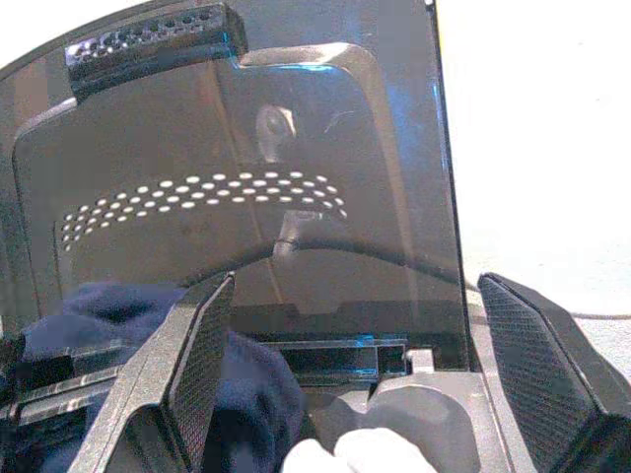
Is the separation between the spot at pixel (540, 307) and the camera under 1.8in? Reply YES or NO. NO.
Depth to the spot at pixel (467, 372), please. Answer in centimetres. 26.4cm.
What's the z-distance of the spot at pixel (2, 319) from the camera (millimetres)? 412mm.
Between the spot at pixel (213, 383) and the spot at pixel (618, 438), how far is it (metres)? 0.078m.
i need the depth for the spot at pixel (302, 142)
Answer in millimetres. 309mm.
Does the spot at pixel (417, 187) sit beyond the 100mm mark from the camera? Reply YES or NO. YES.
